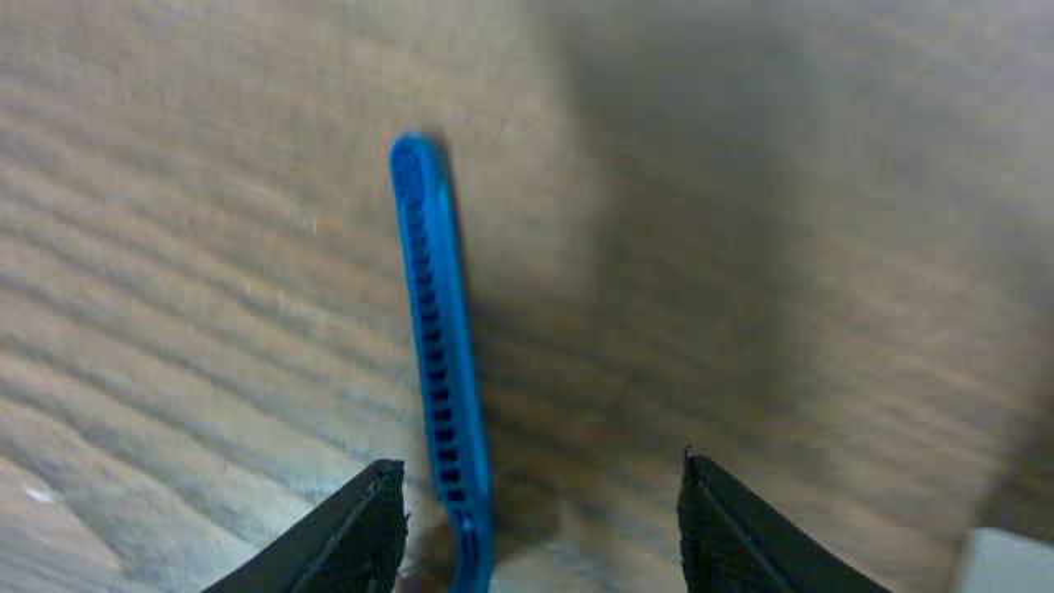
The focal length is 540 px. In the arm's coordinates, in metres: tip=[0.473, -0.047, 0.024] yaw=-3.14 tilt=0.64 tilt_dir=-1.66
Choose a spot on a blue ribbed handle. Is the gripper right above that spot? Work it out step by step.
Blue ribbed handle: at (430, 249)
Spot straight below the gripper: (518, 465)
Gap right in the picture ≈ -0.022 m
Gap up in the picture ≈ 0.049 m
Picture right, in the arm's axes = (cos(yaw), sin(yaw)) = (cos(-3.14), sin(-3.14)) = (-1.000, -0.002)
Picture up, in the arm's axes = (-sin(yaw), cos(yaw)) = (0.002, -1.000)
Move = gap right × picture right + gap up × picture up = -0.022 × (-1.000, -0.002) + 0.049 × (0.002, -1.000) = (0.022, -0.049) m
New position = tip + move = (0.473, -0.047) + (0.022, -0.049) = (0.495, -0.096) m
Distance to move = √(0.022² + (-0.049)²) = 0.054 m
Lined up (within 0.02 m)? 0.054 ≥ 0.02, so no
